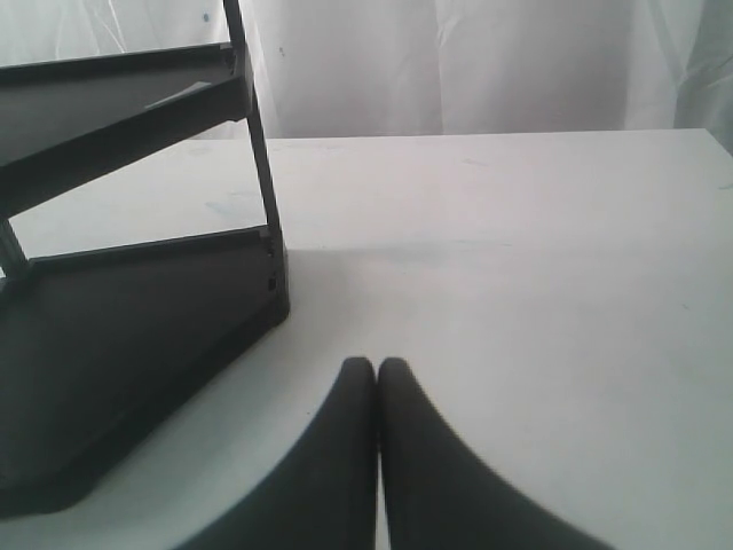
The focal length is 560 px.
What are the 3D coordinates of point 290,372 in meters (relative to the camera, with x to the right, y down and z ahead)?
(-0.049, 0.079, 0.370)

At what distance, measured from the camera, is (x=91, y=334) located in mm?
390

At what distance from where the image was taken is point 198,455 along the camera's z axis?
32.3cm

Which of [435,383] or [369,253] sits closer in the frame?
[435,383]

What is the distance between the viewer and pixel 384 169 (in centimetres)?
62.0

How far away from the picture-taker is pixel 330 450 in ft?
0.27

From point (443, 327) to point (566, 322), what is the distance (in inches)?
3.31

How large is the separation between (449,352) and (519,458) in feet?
0.28

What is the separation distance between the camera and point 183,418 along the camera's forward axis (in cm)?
34.5

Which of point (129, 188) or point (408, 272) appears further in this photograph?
point (129, 188)

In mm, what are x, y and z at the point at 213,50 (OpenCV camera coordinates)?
(-103, -136, 385)

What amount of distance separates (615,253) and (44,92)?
1.379 ft

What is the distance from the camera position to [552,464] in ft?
1.00

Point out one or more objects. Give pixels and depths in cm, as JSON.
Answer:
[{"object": "white table", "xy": [550, 264], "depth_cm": 44.5}, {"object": "rack", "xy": [127, 332], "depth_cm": 38.8}]

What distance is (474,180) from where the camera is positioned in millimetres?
576

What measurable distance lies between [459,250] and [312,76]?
380 millimetres

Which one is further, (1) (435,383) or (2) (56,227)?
(2) (56,227)

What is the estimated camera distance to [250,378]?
1.205ft
